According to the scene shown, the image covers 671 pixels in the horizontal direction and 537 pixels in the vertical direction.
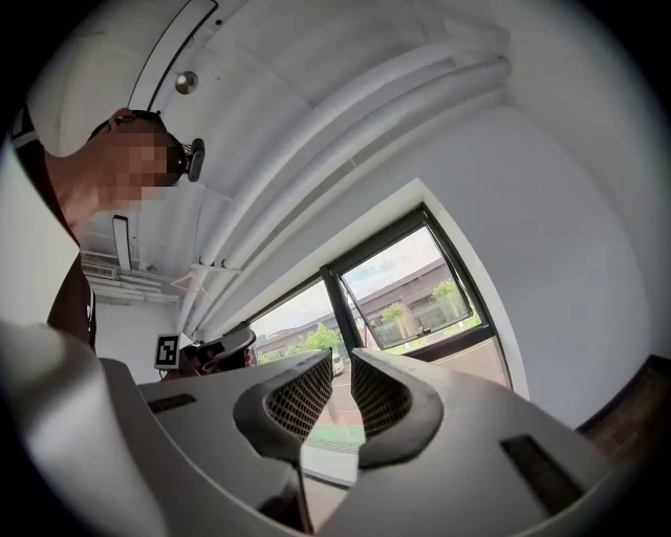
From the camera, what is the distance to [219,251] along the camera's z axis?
3.386 feet

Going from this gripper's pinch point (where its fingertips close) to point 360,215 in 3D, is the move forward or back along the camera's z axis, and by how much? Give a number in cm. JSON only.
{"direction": "forward", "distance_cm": 80.7}

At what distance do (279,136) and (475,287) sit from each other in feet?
7.47

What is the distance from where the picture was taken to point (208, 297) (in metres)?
1.48

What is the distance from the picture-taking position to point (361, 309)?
136.0cm

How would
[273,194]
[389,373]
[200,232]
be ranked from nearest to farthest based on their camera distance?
[389,373]
[273,194]
[200,232]

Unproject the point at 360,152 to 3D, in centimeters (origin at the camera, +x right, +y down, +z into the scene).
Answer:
(12.2, -67.2, 76.5)

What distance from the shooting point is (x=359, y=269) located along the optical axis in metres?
1.32

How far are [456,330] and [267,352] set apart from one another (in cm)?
210.2

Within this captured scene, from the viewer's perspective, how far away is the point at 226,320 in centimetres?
176.2

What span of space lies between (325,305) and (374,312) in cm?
45.5

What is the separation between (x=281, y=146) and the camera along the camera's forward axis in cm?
60.1

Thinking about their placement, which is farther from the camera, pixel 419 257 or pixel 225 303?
pixel 225 303

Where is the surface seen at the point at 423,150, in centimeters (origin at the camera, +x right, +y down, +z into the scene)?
(50.6, -72.5, 74.2)

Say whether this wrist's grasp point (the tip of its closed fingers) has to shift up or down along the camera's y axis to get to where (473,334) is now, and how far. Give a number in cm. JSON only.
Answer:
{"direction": "down", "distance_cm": 30.6}

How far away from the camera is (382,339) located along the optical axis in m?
1.28

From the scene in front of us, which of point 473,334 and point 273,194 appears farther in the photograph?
point 273,194

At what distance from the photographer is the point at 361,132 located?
64.2cm

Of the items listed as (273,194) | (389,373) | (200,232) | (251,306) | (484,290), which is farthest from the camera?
(200,232)

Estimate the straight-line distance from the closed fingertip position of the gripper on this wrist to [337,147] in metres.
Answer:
0.91

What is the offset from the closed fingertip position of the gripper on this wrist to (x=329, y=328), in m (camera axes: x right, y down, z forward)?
(-0.073, 0.474, 1.291)

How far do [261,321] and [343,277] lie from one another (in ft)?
4.53

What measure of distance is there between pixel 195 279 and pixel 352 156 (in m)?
1.49

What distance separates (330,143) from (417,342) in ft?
4.95

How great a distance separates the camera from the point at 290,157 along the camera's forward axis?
0.66 meters

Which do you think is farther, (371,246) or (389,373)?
(371,246)

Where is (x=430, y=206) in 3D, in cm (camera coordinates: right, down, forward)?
(56.6, -40.3, 85.2)
